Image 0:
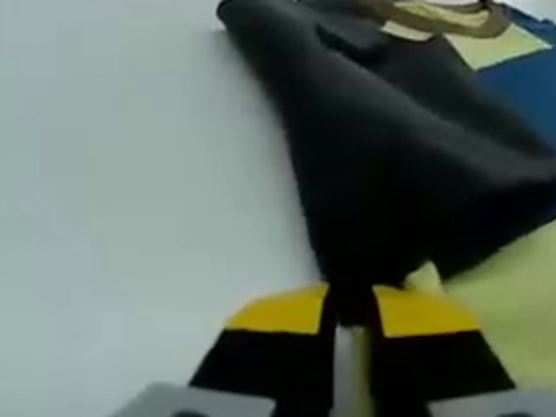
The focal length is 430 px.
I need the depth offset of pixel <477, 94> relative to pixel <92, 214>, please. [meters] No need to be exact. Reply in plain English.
Approximately 0.04 metres.
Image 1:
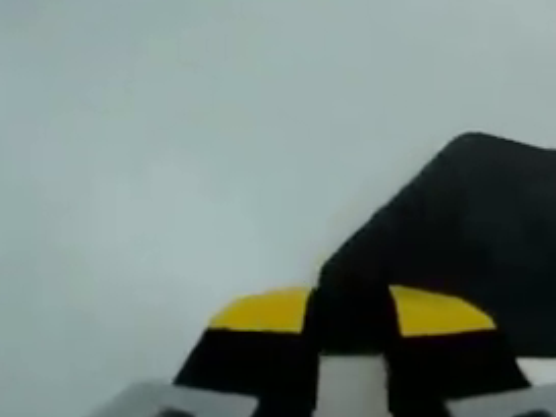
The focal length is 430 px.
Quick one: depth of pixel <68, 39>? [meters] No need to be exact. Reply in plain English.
I'd say 0.29 metres.
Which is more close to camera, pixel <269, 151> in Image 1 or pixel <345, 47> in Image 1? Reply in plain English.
It's pixel <269, 151> in Image 1.
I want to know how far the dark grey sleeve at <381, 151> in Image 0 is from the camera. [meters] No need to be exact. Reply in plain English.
0.15 metres from the camera.
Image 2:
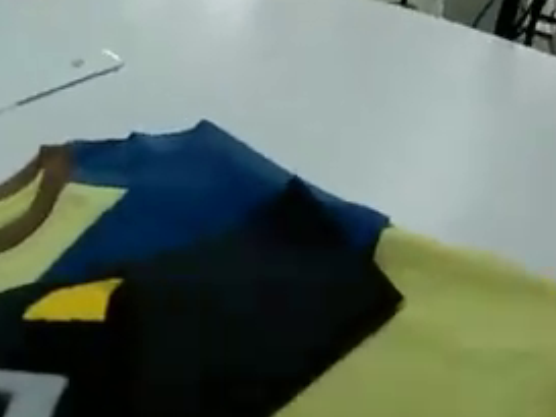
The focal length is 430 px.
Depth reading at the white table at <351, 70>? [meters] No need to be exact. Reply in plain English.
It's 0.40 metres away.
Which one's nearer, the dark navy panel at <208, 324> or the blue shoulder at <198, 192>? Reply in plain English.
The dark navy panel is nearer.
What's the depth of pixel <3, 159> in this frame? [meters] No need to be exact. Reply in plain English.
It's roughly 0.26 metres from the lens.
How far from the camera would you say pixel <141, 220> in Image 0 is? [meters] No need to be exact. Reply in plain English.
It's roughly 0.15 metres from the lens.
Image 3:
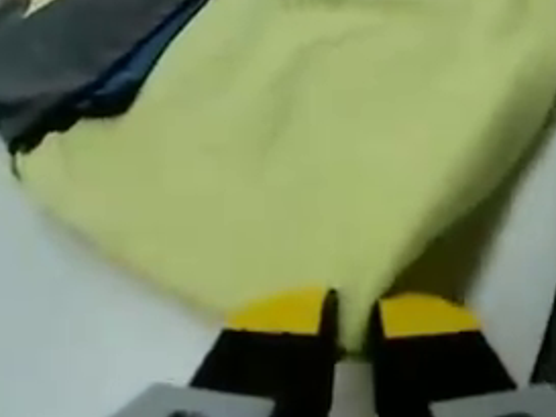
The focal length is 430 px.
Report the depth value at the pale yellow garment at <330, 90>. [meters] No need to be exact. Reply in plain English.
It's roughly 0.19 metres from the lens.
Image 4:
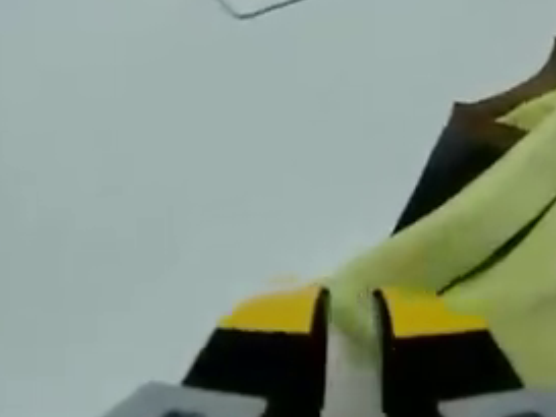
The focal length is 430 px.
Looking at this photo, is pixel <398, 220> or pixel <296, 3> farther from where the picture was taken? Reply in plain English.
I think pixel <296, 3>.
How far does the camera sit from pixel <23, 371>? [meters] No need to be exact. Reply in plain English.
I'd say 0.16 metres.
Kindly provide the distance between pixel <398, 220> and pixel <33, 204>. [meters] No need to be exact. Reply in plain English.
About 0.20 metres apart.
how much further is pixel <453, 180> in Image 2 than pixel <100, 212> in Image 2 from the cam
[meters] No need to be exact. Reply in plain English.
Depth difference is 0.04 metres.
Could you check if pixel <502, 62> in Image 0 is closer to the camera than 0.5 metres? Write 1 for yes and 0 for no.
1
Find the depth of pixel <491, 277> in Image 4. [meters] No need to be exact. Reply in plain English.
Approximately 0.15 metres.
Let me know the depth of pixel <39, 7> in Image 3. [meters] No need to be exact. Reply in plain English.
Looks like 0.27 metres.
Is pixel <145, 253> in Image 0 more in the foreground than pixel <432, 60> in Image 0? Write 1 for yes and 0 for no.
1
